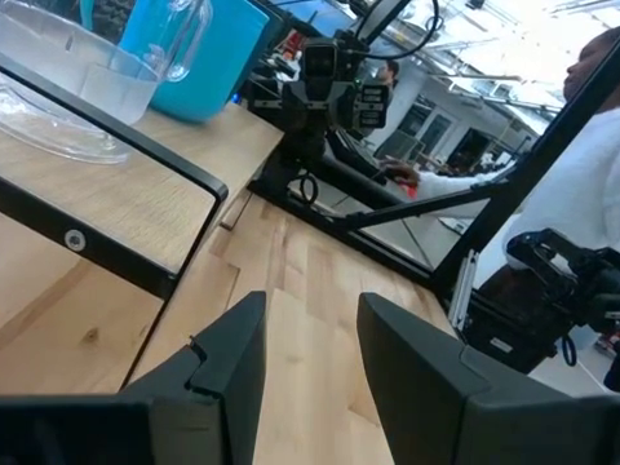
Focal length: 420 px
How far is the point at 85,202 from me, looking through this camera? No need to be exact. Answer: 15 cm
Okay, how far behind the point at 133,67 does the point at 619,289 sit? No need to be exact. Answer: 59 cm
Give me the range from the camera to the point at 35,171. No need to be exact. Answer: 14 cm
